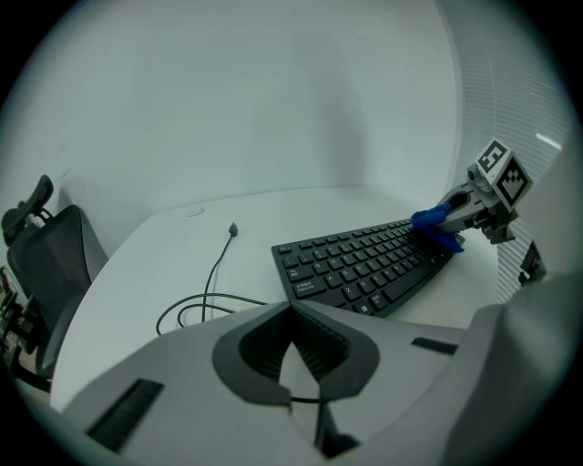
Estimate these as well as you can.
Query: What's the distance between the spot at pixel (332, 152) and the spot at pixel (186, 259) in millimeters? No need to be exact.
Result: 559
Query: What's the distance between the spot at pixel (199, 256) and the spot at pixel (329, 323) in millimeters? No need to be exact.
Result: 218
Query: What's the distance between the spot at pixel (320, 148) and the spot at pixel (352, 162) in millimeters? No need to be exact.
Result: 163
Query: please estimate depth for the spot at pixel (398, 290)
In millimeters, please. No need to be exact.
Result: 115
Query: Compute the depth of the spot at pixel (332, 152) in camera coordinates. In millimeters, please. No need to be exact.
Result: 474
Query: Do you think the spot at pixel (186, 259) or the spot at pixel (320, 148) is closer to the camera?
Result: spot at pixel (186, 259)
